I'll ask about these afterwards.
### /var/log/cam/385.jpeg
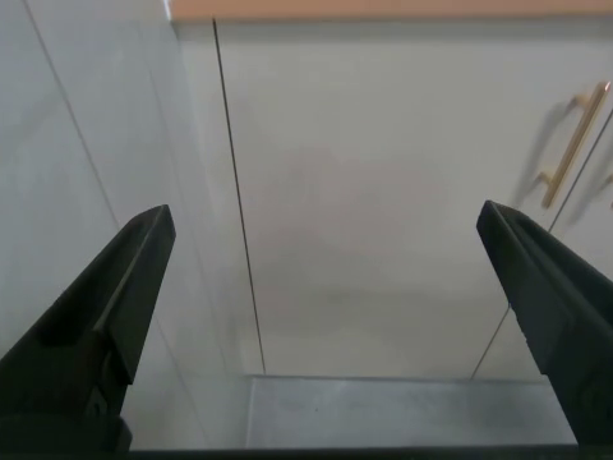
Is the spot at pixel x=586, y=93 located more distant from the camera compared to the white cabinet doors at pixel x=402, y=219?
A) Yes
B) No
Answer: B
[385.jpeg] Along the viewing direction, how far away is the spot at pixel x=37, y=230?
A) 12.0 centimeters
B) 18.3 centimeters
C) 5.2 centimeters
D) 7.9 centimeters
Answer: B
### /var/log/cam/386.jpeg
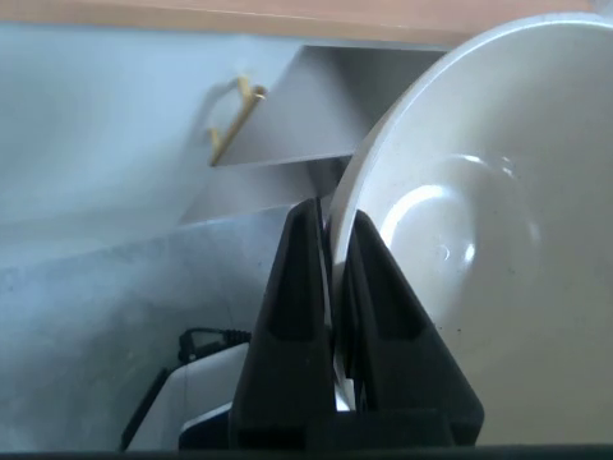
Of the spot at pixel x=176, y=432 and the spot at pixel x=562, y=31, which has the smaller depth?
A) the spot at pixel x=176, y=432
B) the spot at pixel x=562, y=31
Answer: B
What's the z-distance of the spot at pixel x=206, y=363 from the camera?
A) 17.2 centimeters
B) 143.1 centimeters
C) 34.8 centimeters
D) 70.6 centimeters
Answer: D
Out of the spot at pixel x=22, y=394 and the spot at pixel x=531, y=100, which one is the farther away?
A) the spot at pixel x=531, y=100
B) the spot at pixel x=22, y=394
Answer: B
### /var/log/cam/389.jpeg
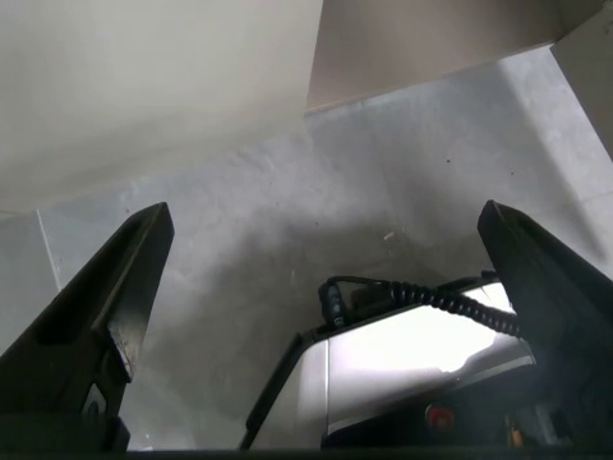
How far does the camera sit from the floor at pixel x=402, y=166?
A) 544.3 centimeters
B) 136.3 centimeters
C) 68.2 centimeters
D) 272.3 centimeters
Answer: C
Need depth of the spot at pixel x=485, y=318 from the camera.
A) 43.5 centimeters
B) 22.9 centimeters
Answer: A
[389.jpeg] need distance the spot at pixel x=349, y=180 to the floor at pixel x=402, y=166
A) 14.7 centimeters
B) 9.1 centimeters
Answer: B
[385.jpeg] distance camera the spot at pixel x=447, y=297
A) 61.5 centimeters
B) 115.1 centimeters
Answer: A
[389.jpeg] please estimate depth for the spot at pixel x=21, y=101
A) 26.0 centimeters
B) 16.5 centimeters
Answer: A
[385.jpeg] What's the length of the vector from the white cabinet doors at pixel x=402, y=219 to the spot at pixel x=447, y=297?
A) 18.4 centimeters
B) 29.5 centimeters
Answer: A
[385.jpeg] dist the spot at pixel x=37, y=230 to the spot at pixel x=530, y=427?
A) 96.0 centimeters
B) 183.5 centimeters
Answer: A
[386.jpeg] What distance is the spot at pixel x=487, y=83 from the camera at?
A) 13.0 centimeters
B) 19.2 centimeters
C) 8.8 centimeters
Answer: A
